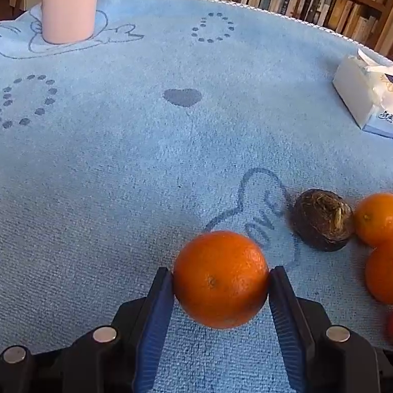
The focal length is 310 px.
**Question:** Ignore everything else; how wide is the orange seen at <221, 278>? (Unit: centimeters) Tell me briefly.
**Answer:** Close to 3.6 centimetres.

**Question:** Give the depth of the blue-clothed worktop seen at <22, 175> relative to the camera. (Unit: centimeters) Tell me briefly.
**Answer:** About 15.4 centimetres.

